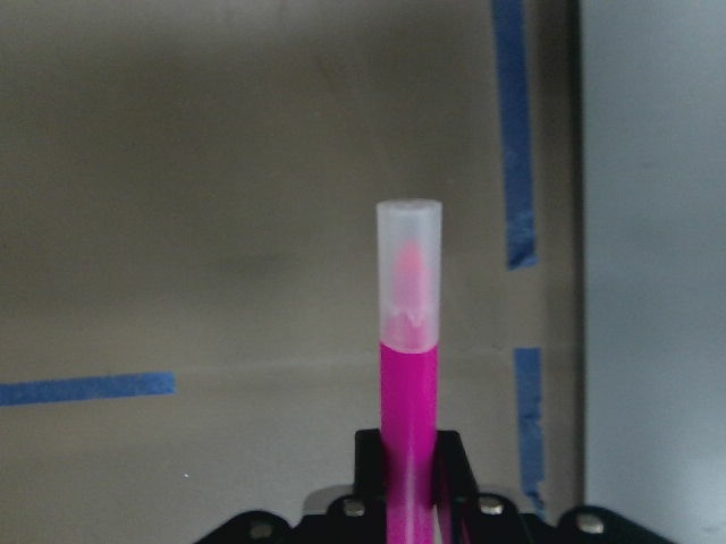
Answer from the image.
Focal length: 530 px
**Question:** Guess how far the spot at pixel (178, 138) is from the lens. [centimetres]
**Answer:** About 18.4 centimetres

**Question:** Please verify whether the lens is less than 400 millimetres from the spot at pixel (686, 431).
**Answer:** Yes

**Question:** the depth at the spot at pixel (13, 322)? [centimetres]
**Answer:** About 20.4 centimetres

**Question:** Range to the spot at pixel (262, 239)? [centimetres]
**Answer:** About 19.2 centimetres

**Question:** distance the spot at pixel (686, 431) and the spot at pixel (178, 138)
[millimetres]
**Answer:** About 215 millimetres

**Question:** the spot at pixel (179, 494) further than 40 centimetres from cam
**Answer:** No

